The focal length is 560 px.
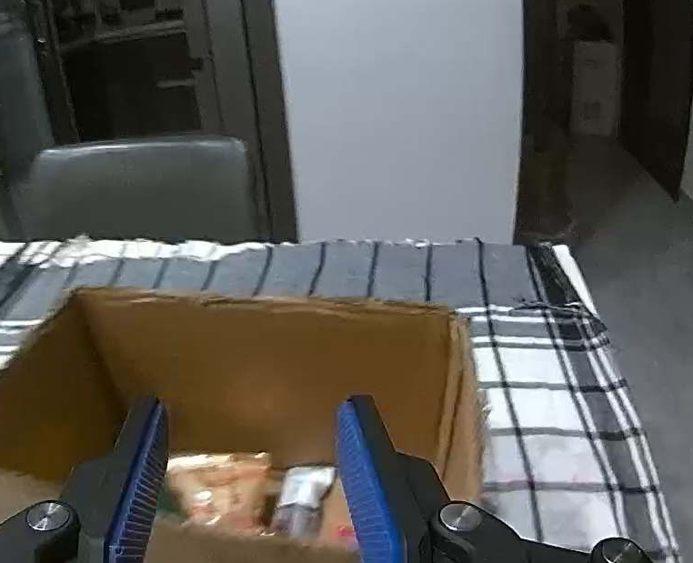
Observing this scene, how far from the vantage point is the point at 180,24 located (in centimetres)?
303.7

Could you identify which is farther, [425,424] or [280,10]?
[280,10]

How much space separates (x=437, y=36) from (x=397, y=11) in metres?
0.11

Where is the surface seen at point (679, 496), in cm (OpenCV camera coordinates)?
(83.0, 51.4, 111.7)

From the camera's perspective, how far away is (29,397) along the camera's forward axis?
267 mm

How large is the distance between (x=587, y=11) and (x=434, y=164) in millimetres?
2486

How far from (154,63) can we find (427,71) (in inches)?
99.08

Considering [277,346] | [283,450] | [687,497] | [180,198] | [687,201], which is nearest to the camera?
[277,346]

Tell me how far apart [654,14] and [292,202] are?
2.38 metres

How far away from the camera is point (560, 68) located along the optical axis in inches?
124.46

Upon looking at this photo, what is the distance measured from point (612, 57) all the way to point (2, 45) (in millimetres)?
3148

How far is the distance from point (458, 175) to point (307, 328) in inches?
46.89

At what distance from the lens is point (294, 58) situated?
1285 mm

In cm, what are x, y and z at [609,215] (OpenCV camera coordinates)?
(120.2, -28.3, 233.0)

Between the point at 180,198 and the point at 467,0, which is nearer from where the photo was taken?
the point at 180,198

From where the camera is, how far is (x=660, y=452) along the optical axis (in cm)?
124.2

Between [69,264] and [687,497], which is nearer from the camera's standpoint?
[69,264]

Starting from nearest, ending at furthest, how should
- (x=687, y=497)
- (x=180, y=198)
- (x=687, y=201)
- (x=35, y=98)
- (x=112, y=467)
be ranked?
(x=112, y=467), (x=180, y=198), (x=687, y=497), (x=35, y=98), (x=687, y=201)

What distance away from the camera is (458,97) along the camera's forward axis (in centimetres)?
130.5

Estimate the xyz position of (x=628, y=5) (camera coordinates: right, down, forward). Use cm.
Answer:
(173.2, -156.0, 271.4)

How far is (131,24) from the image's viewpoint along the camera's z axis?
10.752 ft

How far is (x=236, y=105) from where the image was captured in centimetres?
152.7

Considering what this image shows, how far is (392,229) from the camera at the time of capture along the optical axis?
1.52 m
